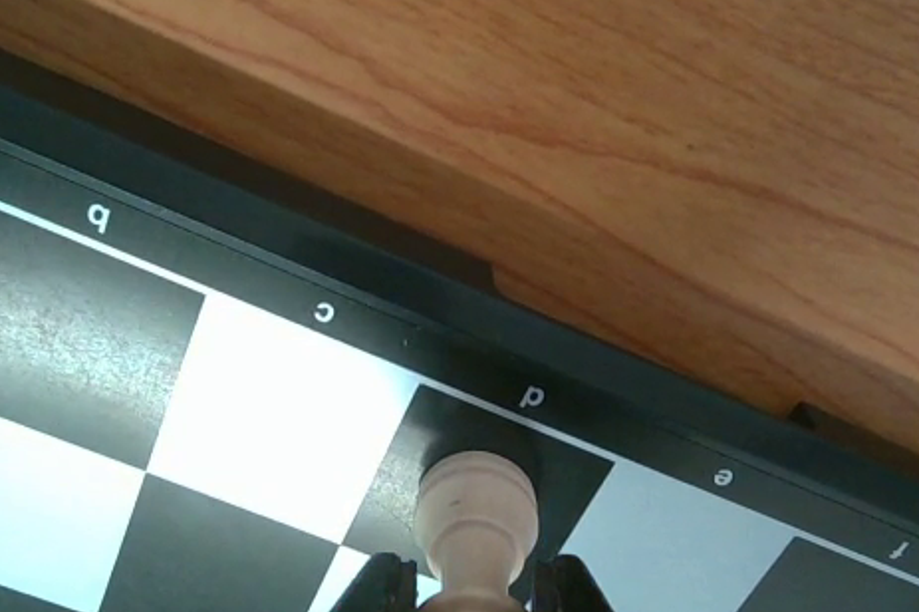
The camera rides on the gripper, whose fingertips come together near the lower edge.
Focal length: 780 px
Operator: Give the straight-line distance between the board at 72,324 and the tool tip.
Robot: About 2.6 inches.
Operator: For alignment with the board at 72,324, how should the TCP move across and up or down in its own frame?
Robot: Left 2.2 inches / up 1.0 inches.
